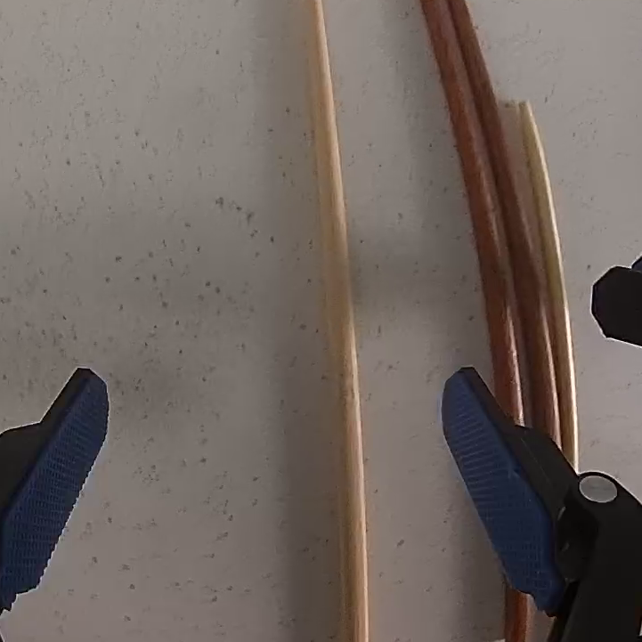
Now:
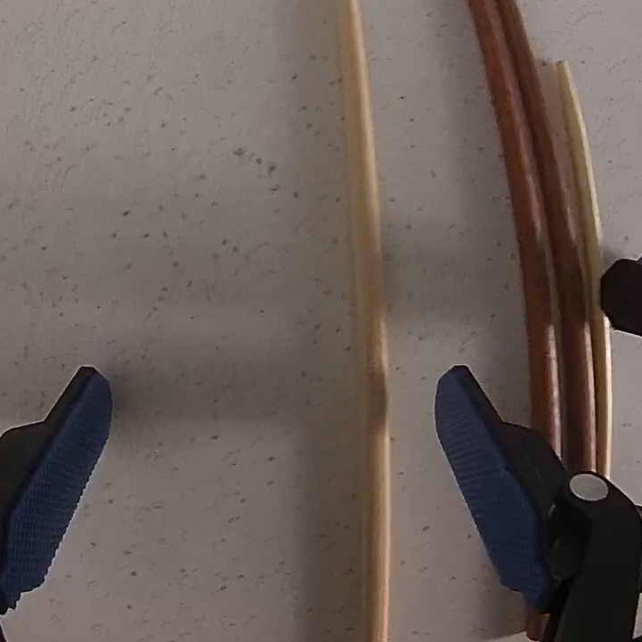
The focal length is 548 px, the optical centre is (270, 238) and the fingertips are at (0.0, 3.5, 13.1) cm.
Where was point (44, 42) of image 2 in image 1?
[40, 100]
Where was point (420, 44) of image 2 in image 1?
[388, 95]
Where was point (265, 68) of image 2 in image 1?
[244, 124]
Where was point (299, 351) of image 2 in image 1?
[278, 382]
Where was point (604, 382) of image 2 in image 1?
[569, 405]
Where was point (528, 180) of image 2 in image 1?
[490, 218]
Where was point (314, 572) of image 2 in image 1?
[295, 581]
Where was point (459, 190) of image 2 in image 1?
[424, 230]
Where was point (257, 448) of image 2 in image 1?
[242, 470]
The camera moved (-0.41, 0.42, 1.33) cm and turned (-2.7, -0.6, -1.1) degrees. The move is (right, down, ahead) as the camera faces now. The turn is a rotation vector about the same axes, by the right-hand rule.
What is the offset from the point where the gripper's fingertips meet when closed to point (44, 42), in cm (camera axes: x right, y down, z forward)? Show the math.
Match in image 1: (40, 100)
Lens distortion: too large to triangulate
Depth by eye: about 13.1 cm
Right of the camera: about -6.0 cm
Down from the camera: about -5.2 cm
Offset = (right, down, depth) - fingertips = (-6.0, -5.2, 13.1) - (0.0, 3.5, 13.1) = (-6.0, -8.7, 0.0) cm
Would closing now pinch that exact spot? no
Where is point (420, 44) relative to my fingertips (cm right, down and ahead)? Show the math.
Match in image 1: (388, 95)
Lens distortion: too large to triangulate
Depth by eye: about 14.1 cm
Right of the camera: about 4.2 cm
Down from the camera: about -5.4 cm
Offset = (right, down, depth) - fingertips = (4.2, -5.4, 14.1) - (0.0, 3.5, 13.1) = (4.2, -8.9, 1.0) cm
Would closing now pinch that exact spot? no
